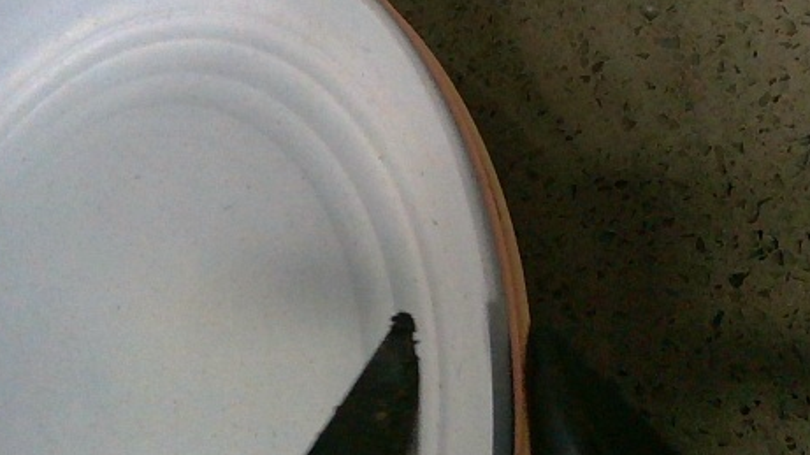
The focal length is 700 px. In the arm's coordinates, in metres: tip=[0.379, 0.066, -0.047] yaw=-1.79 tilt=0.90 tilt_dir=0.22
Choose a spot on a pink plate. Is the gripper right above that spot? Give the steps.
Pink plate: at (491, 197)
Where the gripper would land: (464, 346)
Gap right in the picture: about 0.003 m
Gap up in the picture: about 0.023 m
Picture right, in the arm's axes = (cos(yaw), sin(yaw)) = (cos(-1.79), sin(-1.79)) = (-0.217, -0.976)
Picture up, in the arm's axes = (-sin(yaw), cos(yaw)) = (0.976, -0.217)
Move = gap right * picture right + gap up * picture up = 0.003 * (-0.217, -0.976) + 0.023 * (0.976, -0.217) = (0.022, -0.008) m
Target = tip + move = (0.379, 0.066) + (0.022, -0.008) = (0.401, 0.058) m
Distance to move = sqrt(0.022^2 + (-0.008)^2) = 0.023 m
Lined up (within 0.02 m)? 0.023 >= 0.02, so no
